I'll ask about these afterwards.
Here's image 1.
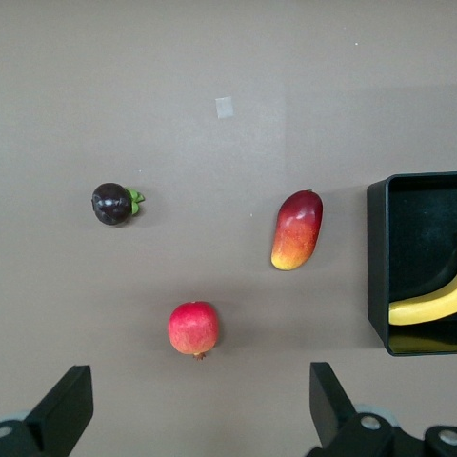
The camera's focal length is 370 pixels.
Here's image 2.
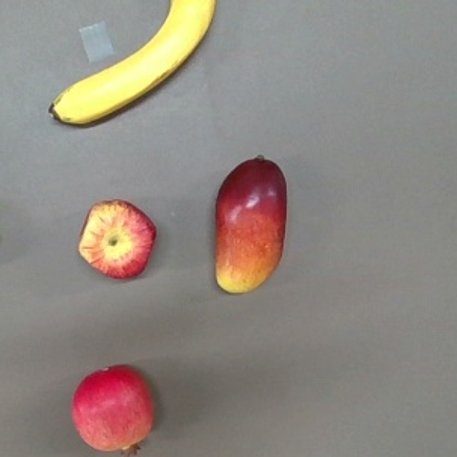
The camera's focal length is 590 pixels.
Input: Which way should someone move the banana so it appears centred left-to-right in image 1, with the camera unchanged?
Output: left
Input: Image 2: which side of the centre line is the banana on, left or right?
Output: left
